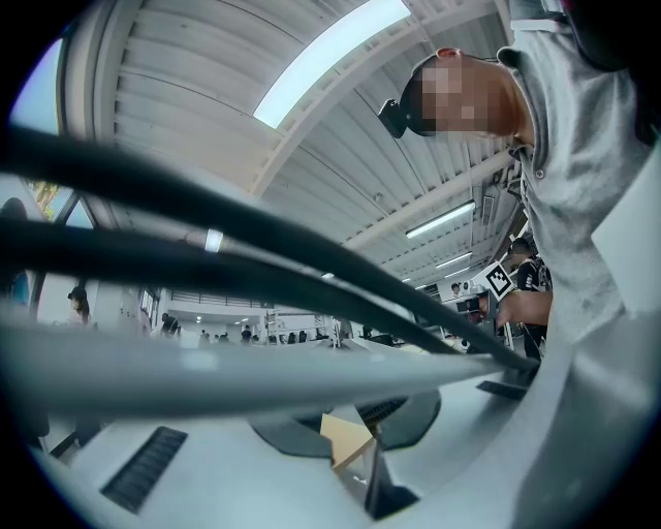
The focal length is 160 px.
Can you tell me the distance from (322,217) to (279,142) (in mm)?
1250

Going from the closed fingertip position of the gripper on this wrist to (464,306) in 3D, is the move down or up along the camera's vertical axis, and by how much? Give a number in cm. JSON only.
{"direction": "down", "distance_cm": 3.7}

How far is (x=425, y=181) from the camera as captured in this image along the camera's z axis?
1825 millimetres

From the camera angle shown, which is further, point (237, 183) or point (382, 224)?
point (382, 224)

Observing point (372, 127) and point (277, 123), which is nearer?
point (277, 123)

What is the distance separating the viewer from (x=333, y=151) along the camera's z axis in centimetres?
139.7

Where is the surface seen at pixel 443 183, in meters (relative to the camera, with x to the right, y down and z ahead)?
(1.612, -1.175, 1.854)

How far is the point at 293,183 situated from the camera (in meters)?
1.692

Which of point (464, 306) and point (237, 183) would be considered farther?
point (237, 183)

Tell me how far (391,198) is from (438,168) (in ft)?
2.512

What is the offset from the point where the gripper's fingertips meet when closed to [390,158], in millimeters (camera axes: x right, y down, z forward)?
(643, -1242, 1400)

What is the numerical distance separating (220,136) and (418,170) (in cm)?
222.3

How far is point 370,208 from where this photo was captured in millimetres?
2264

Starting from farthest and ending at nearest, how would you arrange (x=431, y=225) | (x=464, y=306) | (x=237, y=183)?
1. (x=431, y=225)
2. (x=237, y=183)
3. (x=464, y=306)

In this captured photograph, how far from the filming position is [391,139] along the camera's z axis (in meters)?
1.303

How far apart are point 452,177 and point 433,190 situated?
35.3 centimetres

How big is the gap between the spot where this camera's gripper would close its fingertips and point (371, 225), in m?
2.760

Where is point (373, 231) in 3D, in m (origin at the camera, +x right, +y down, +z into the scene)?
(0.711, -0.562, 2.691)

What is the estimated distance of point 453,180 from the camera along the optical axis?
174.8cm

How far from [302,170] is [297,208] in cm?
59.1

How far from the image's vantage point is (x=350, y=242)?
9.886 feet

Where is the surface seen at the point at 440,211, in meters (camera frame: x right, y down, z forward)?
(1.959, -0.958, 2.448)

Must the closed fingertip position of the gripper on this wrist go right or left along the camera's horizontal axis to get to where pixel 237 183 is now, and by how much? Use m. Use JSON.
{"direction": "left", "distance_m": 1.112}

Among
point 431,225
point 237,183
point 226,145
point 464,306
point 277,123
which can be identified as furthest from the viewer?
point 431,225

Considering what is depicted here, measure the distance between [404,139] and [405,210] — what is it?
3.826 ft

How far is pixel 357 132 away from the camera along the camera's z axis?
4.040ft

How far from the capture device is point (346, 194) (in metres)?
1.969
